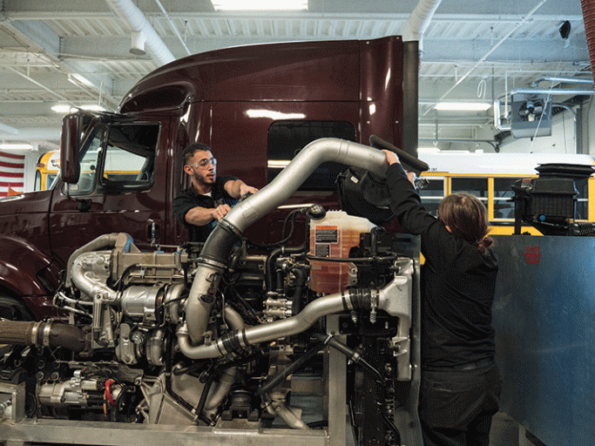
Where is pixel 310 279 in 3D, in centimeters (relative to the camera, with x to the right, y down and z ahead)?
(7, 30, 241)

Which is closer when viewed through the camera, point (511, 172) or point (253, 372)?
point (253, 372)

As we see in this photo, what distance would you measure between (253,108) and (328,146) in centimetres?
129

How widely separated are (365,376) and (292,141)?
1.89 m

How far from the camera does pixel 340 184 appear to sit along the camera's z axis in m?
2.59

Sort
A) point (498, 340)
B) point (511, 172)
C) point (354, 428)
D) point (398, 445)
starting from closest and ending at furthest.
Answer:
1. point (398, 445)
2. point (354, 428)
3. point (498, 340)
4. point (511, 172)

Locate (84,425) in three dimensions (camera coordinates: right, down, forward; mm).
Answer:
(-1136, 1078, 2336)

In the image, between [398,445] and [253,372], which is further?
[253,372]

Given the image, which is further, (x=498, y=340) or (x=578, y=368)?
(x=498, y=340)

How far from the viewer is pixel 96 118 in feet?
11.0

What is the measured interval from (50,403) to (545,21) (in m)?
9.70

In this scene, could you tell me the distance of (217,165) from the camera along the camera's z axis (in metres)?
3.40

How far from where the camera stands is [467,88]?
40.7ft

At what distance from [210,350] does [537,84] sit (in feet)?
33.5

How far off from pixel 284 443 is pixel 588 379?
1.62 metres

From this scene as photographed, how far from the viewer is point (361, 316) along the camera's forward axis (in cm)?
219

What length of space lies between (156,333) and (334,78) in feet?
7.22

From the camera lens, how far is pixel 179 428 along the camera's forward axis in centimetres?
231

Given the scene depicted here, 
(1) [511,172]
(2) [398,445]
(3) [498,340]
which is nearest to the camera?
(2) [398,445]

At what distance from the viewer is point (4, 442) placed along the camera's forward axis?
7.81ft

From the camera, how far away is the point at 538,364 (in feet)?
8.88

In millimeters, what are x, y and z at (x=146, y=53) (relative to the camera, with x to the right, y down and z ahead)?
(-2728, -3066, 7968)

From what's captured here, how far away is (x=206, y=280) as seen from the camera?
89.3 inches
